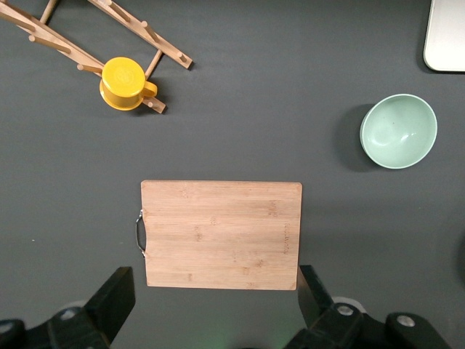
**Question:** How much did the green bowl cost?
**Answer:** I can't tell the bowl's price from the photo.

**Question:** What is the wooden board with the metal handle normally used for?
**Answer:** It is normally used for cutting and chopping food.

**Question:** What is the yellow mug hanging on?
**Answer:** A wooden rack with pegs.

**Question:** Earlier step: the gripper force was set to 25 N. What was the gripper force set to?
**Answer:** 25 N

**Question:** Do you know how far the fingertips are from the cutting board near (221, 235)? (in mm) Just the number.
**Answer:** 436

